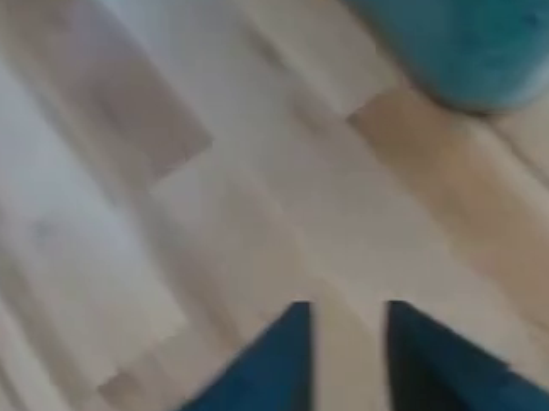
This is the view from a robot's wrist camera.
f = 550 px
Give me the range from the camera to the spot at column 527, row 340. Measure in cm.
18
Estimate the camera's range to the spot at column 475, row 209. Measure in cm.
20
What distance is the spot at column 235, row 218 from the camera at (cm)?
19
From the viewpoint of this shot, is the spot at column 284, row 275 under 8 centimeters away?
No.
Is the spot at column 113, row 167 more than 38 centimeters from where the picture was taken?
No.
